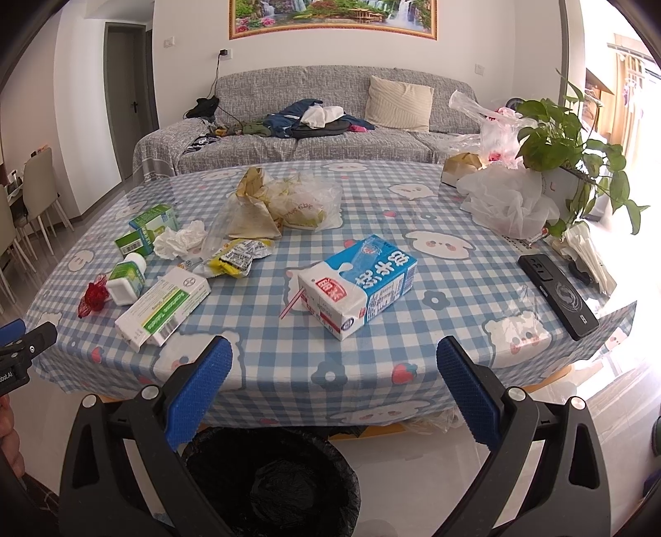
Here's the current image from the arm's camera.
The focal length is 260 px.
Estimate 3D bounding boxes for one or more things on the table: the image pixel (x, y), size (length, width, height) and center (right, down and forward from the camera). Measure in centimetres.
1. blue and white carton: [345, 291], [10.7, 6.7, 4.3], [2.9, 1.9, 25.5] cm

